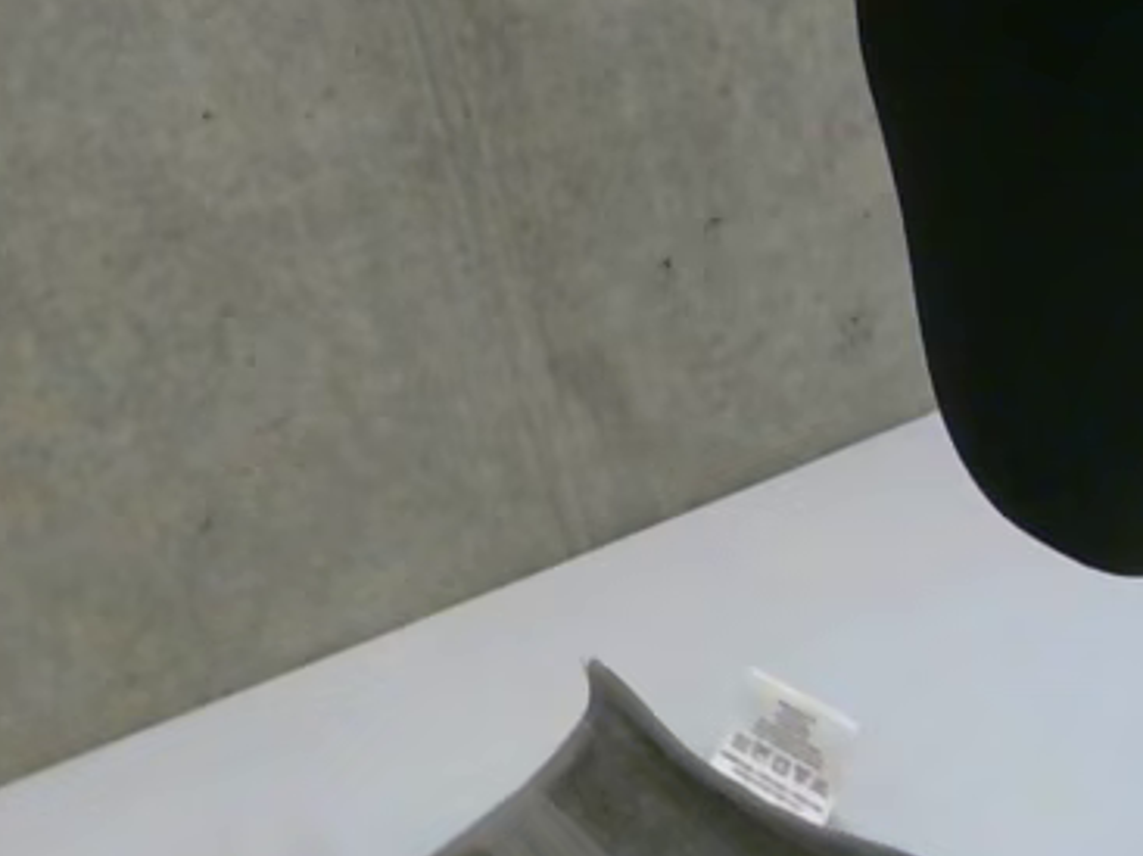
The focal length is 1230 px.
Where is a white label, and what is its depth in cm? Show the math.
Position in the image: (789, 748)
Endpoints: (741, 726), (840, 772)
Size in pixels = √((840 − 741)² + (772 − 726)²) = 109 px
Real size ≈ 4.8 cm
Distance = focal length × real size ÷ size in pixels = 1230 × 4.8 ÷ 109 = 54.2 cm
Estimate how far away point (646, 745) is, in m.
0.540
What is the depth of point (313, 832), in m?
0.554
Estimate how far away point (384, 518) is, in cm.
71.7
